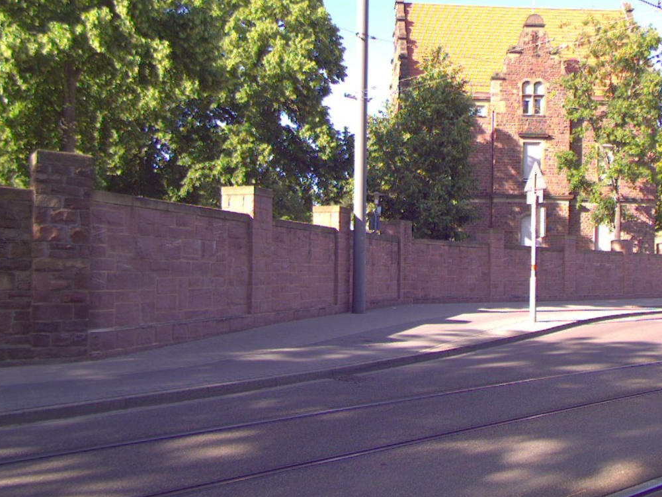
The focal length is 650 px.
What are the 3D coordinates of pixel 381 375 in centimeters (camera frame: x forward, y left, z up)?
(885, -70, -167)

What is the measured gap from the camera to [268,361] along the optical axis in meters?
9.06

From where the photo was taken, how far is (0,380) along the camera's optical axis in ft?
25.1

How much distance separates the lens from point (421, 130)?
27782 millimetres

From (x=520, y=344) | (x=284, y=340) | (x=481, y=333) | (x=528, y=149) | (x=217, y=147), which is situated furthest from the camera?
(x=528, y=149)

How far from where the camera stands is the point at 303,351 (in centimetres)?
1002

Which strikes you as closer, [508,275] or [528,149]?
[508,275]

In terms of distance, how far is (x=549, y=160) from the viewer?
141 ft

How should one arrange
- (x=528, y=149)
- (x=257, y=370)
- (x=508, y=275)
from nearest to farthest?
(x=257, y=370)
(x=508, y=275)
(x=528, y=149)

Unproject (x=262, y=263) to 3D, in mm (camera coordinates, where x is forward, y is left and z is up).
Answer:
(13419, 1380, -289)

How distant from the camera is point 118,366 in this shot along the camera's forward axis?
333 inches

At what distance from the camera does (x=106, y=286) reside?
379 inches

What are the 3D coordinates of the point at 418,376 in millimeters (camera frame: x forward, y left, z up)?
(8674, -1180, -1656)

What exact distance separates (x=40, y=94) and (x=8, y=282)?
10918 mm

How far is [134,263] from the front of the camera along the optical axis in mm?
10160

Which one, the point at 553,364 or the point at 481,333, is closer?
the point at 553,364

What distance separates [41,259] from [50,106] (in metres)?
10.7

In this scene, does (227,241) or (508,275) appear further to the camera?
(508,275)

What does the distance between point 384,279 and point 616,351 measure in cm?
947

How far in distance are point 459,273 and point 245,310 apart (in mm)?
12151

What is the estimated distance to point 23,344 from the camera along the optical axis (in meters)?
8.88

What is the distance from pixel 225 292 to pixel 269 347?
2434 millimetres

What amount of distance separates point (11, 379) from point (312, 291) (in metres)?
8.61
